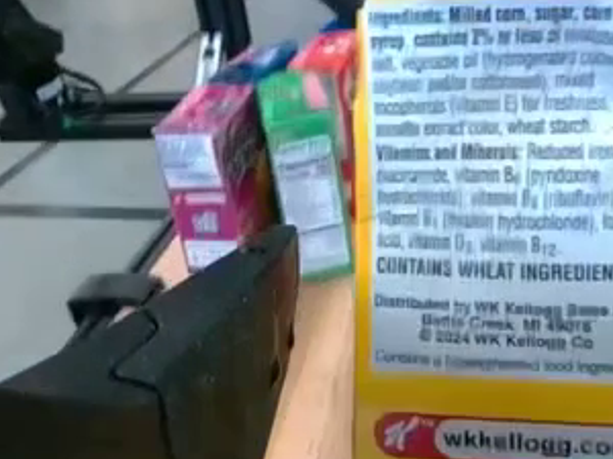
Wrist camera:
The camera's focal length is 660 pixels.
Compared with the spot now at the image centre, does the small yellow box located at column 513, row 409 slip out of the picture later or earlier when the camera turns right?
later

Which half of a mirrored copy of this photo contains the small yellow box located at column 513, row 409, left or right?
left

